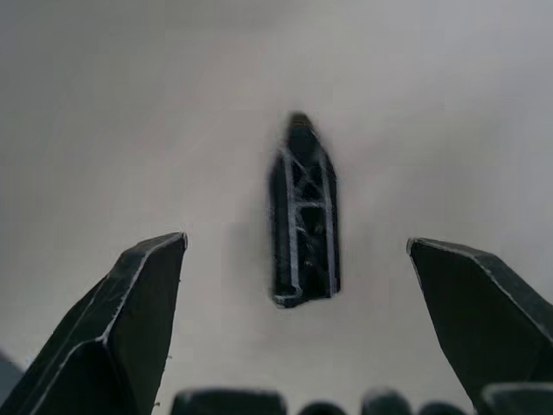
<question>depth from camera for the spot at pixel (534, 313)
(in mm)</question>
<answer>60 mm.</answer>
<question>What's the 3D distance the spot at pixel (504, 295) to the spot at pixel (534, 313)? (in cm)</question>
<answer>0.5 cm.</answer>
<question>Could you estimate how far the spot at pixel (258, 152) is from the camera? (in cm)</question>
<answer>14.0 cm.</answer>
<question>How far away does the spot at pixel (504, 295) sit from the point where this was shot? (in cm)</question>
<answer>6.4 cm.</answer>
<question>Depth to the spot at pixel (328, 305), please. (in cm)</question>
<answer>12.9 cm.</answer>
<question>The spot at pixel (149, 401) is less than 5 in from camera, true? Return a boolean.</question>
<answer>True</answer>
